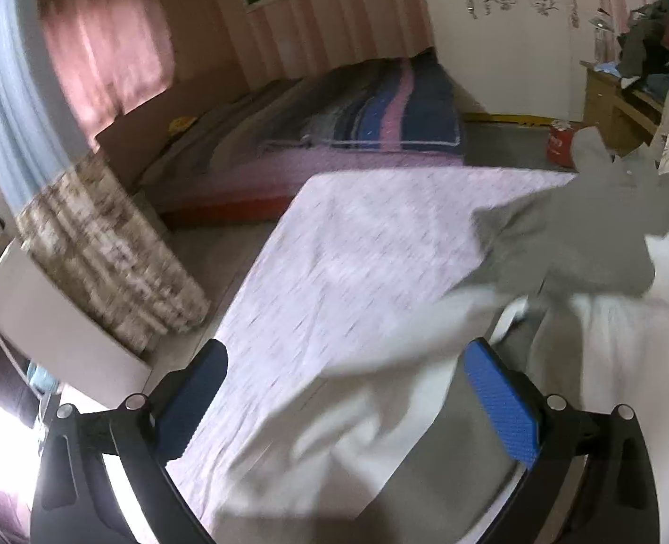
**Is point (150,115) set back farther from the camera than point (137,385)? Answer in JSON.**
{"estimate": true}

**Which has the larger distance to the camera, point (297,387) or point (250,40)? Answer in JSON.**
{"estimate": "point (250,40)"}

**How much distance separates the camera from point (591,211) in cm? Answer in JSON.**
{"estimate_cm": 20.0}

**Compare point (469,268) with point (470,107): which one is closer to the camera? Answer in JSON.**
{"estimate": "point (469,268)"}

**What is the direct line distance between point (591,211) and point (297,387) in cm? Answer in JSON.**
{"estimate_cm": 33.3}

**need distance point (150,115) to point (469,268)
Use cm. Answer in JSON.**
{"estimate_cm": 260.6}

